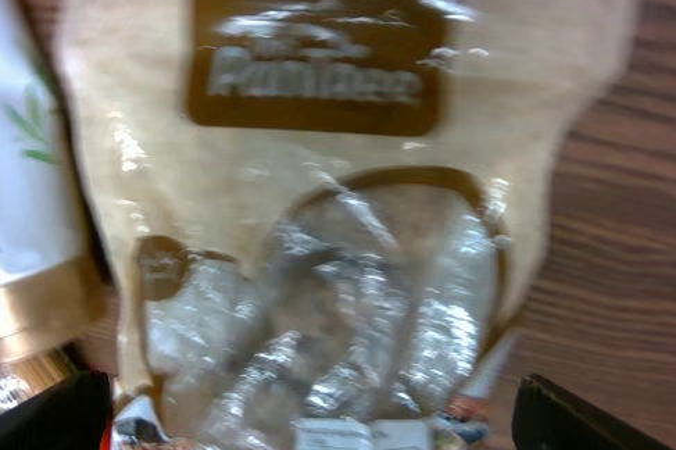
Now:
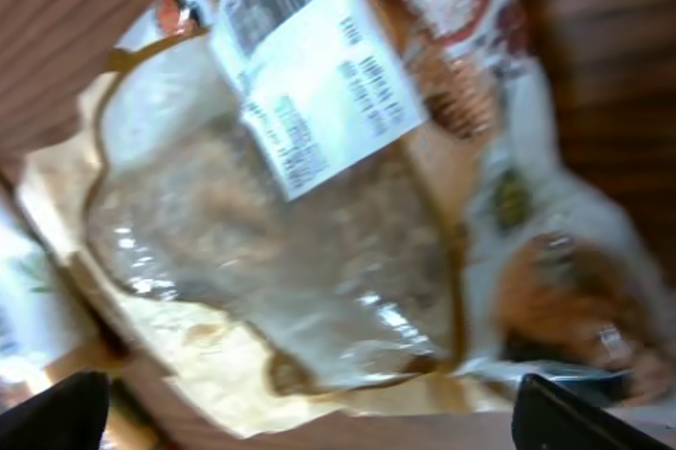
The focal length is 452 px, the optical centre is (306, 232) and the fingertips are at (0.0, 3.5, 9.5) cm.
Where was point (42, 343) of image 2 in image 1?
[22, 240]
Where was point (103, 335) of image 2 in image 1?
[94, 255]
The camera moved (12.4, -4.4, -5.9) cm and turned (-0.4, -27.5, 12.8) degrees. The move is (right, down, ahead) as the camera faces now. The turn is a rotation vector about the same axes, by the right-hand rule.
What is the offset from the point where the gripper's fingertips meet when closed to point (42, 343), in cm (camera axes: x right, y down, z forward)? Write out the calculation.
In image 1: (22, 240)
Lens distortion: small
With the camera's turn undone = (22, 240) rotated by (0.4, 27.5, -12.8) degrees = (275, 267)
Shift in x = 275 − 42 = 233 px
Pixels from centre = 275 − 306 = -31 px
Depth = (focal length × move right − pixels from centre × move ahead) / shift = (452 × 12.4 − (-31) × (-5.9)) / 233 = (5604.8 − 182.9) / 233 = 5421.9 / 233 = 23.3 cm
Right of the camera ≈ -13.8 cm
Down from the camera ≈ 5.8 cm
From the fingertips = (right, down, depth) − fingertips = (-13.8, 5.8, 23.3) − (0.0, 3.5, 9.5) = (-13.8, 2.3, 13.8) cm
Would the fingertips close on that exact spot? no
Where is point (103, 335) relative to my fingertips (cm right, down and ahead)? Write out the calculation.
In image 1: (94, 255)
Lens distortion: small
With the camera's turn undone = (94, 255) rotated by (0.4, 27.5, -12.8) degrees = (332, 269)
Shift in x = 332 − 103 = 229 px
Pixels from centre = 332 − 306 = 26 px
Depth = (focal length × move right − pixels from centre × move ahead) / shift = (452 × 12.4 − 26 × (-5.9)) / 229 = (5604.8 − (-153.4)) / 229 = 5758.2 / 229 = 25.1 cm
Right of the camera ≈ -11.4 cm
Down from the camera ≈ 5.8 cm
From the fingertips = (right, down, depth) − fingertips = (-11.4, 5.8, 25.1) − (0.0, 3.5, 9.5) = (-11.4, 2.3, 15.6) cm
Would the fingertips close on that exact spot? no
